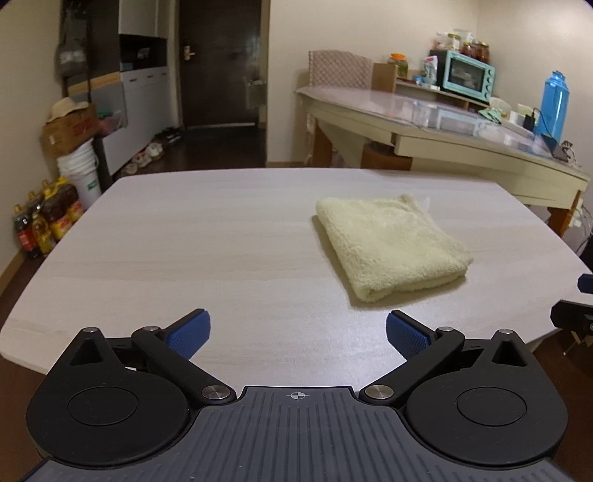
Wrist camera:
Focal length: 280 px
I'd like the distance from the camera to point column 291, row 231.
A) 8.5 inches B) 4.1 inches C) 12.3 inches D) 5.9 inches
C
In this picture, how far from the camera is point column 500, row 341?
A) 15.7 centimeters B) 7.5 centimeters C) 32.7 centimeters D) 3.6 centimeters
B
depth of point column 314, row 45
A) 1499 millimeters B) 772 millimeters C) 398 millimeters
A
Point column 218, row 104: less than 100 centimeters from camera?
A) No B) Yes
A
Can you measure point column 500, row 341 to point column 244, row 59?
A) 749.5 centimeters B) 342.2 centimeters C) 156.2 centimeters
B
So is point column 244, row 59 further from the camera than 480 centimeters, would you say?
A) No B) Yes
A
